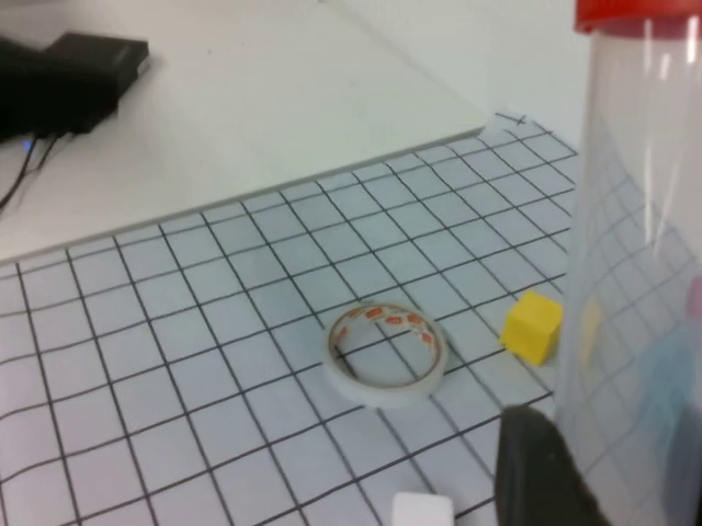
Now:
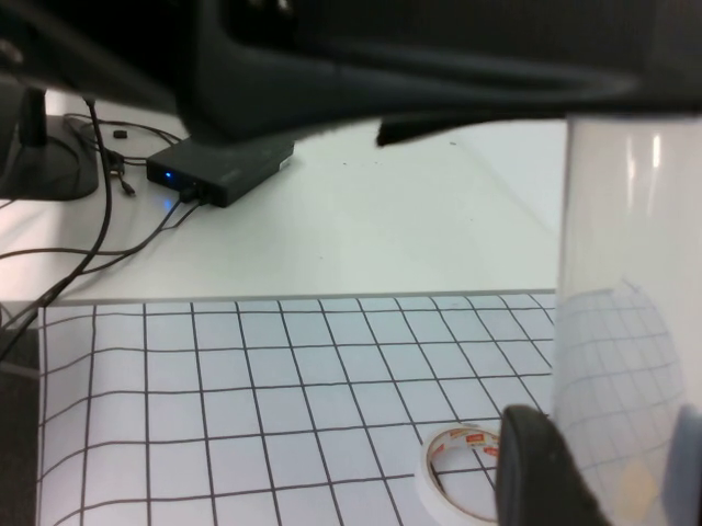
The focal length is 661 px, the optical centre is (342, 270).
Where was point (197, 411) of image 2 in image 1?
[95, 358]
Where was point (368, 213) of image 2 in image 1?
[239, 104]
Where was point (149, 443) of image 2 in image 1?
[52, 403]
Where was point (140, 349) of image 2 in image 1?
[23, 310]
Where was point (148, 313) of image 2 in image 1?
[23, 272]
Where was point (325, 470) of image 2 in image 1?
[235, 382]
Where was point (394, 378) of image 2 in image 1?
[289, 274]
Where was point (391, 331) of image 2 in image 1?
[280, 227]
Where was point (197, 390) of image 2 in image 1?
[91, 337]
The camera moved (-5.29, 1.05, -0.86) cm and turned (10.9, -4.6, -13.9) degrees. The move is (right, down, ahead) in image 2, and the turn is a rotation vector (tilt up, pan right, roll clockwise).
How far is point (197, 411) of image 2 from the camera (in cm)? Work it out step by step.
Same point in image 1: (95, 358)
Lens distortion: small
Without the rotation = (95, 358) rotated by (-10.9, 4.6, 13.9) degrees = (117, 428)
Disparity in x = 117 - 197 = -80 px
Pixels from centre = 117 - 342 = -225 px
Depth = (focal length · move right - pixels from centre · move ahead) / disparity = (661 · (-5.29) - (-225) · (-0.86)) / (-80) = (-3496.69 - 193.5) / (-80) = -3690.19 / (-80) = 46.1 cm
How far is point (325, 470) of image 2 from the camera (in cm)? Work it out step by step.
Same point in image 1: (235, 382)
Lens distortion: small
Without the rotation = (235, 382) rotated by (-10.9, 4.6, 13.9) degrees = (245, 490)
Disparity in x = 245 - 325 = -80 px
Pixels from centre = 245 - 342 = -97 px
Depth = (focal length · move right - pixels from centre · move ahead) / disparity = (661 · (-5.29) - (-97) · (-0.86)) / (-80) = (-3496.69 - 83.42) / (-80) = -3580.11 / (-80) = 44.8 cm
